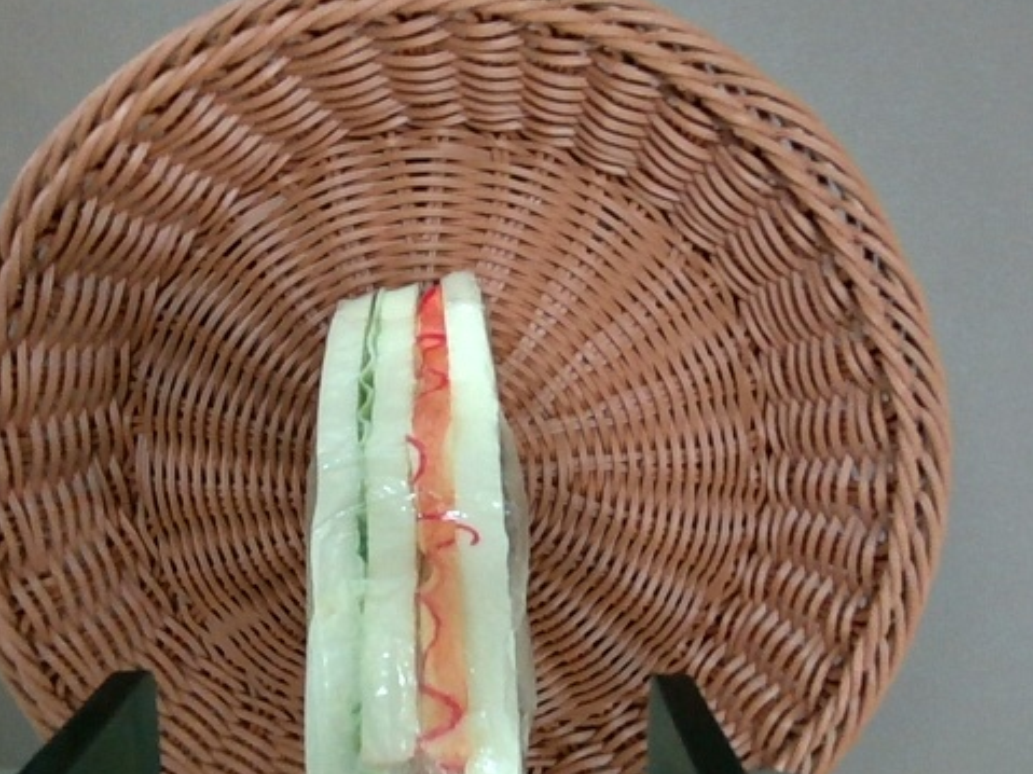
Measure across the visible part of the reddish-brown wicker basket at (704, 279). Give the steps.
Actual size ≈ 29.2 cm
Edges: (20, 702), (861, 179)
Apparent size = √((861 - 20)² + (702 - 179)²) = 990 px
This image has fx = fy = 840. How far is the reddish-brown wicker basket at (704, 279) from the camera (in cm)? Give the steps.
Depth = focal length · actual size / apparent size = 840 · 29.2 / 990 = 24.8 cm
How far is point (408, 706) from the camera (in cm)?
18.4
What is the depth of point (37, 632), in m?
0.261
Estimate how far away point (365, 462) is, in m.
0.219
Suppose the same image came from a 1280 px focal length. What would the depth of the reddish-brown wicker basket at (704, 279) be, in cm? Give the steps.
Depth = focal length · actual size / apparent size = 1280 · 29.2 / 990 = 37.8 cm
